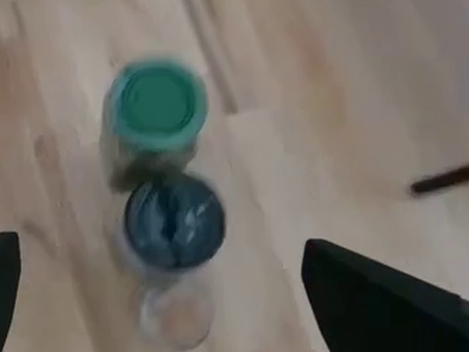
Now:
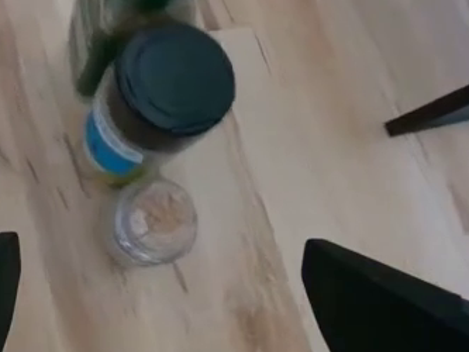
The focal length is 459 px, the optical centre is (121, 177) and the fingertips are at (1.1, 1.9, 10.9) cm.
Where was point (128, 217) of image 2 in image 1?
[150, 319]
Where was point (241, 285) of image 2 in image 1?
out of view
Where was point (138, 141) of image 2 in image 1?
[151, 265]
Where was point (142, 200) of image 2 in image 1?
[159, 309]
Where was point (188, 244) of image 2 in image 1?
[206, 331]
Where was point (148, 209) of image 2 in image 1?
[164, 316]
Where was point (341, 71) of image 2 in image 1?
[361, 137]
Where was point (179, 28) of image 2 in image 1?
[175, 177]
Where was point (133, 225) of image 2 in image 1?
[154, 327]
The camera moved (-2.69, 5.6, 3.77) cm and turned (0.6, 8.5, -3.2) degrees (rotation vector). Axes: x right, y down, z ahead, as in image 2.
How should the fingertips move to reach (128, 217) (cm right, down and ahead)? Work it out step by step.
Match in image 1: (150, 319)
Lens distortion: small
Corrected for the turn = (150, 319) rotated by (-0.6, -8.5, 3.2) degrees = (74, 324)
Parallax in y = 324 − 217 = 107 px
Pixels from centre = 324 − 177 = 147 px
Depth = (focal length × move down − pixels from centre × move ahead) / parallax = (459 × 5.6 − 147 × 3.77) / 107 = (2570.4 − 554.19) / 107 = 2016.21 / 107 = 18.8 cm
Right of the camera = (x − centre x) × depth / focal length = (128 − 121) × 18.8 / 459 = 0.3 cm
Down from the camera = (y − centre y) × depth / focal length = (217 − 177) × 18.8 / 459 = 1.6 cm
From the fingertips = (right, down, depth) − fingertips = (0.3, 1.6, 18.8) − (1.1, 1.9, 10.9) = (-0.8, -0.3, 7.9) cm
If I closed now, would that point be between the fingertips? no
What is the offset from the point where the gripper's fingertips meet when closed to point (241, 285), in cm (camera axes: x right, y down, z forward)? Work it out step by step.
Match in image 1: out of view, so can't triangulate
Depth ≈ 25.9 cm
Right of the camera = (x − centre x) × depth / focal length = (241 − 121) × 25.9 / 459 = 6.8 cm
Down from the camera = (y − centre y) × depth / focal length = (285 − 177) × 25.9 / 459 = 6.1 cm
From the fingertips = (right, down, depth) − fingertips = (6.8, 6.1, 25.9) − (1.1, 1.9, 10.9) = (5.7, 4.2, 15.0) cm
If I closed now, would that point be between the fingertips? no
